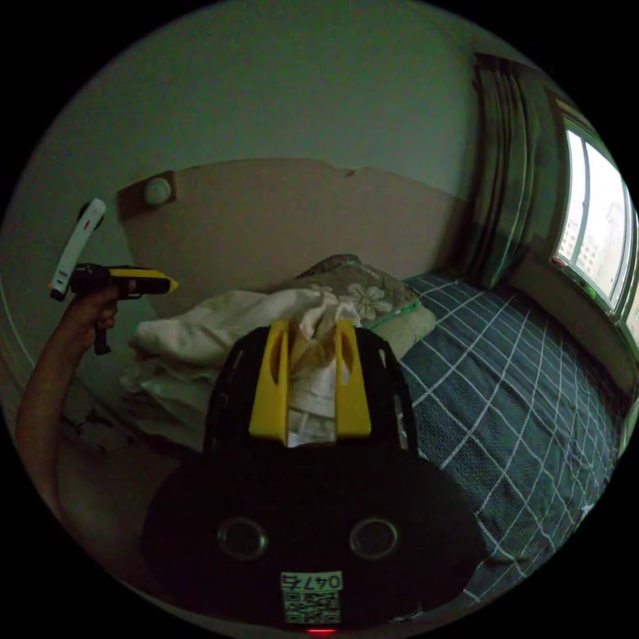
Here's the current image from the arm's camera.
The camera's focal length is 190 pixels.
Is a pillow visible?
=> Yes
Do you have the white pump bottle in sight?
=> No
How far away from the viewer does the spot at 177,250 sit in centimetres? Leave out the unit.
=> 44.8
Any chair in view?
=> No
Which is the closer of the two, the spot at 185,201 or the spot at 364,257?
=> spot at 185,201
